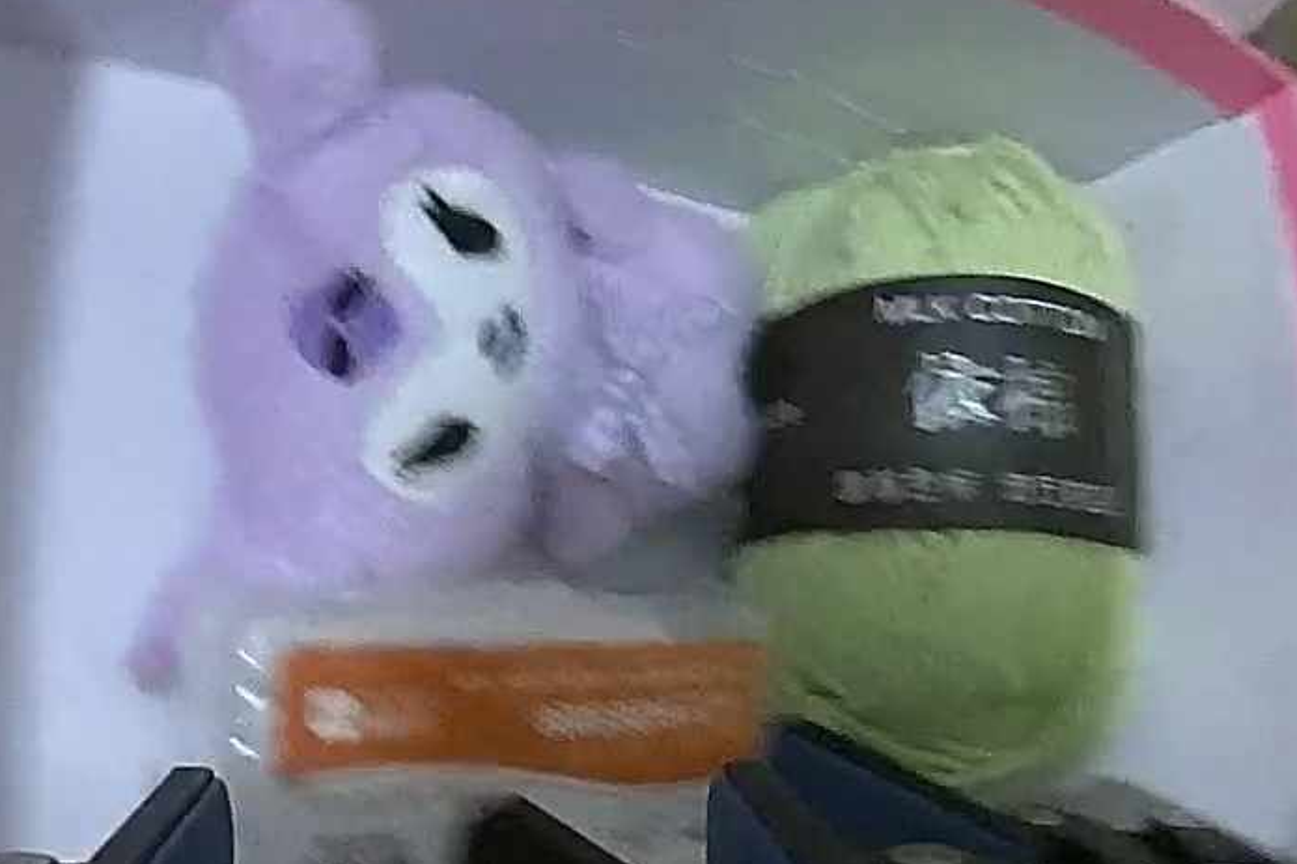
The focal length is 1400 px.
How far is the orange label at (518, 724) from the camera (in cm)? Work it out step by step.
True span ≈ 1.7 cm
Opposite edges: (517, 646), (520, 773)
Span in the image = √((520 − 517)² + (773 − 646)²) = 127 px
Depth = focal length × true span / span in the image = 1400 × 1.7 / 127 = 18.7 cm
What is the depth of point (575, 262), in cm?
21.6
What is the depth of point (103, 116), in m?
0.224
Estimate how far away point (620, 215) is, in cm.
22.5
